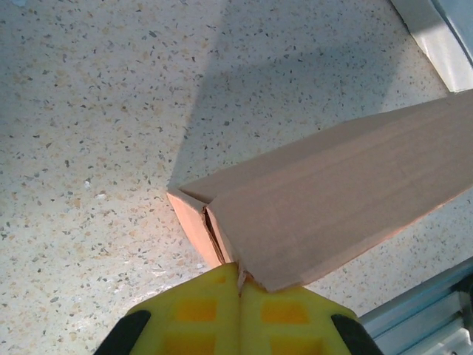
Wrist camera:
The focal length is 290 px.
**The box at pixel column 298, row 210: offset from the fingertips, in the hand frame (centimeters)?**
To touch the box at pixel column 298, row 210, the robot must shift its gripper 1.9 centimeters right, 1.9 centimeters up and 1.4 centimeters forward.

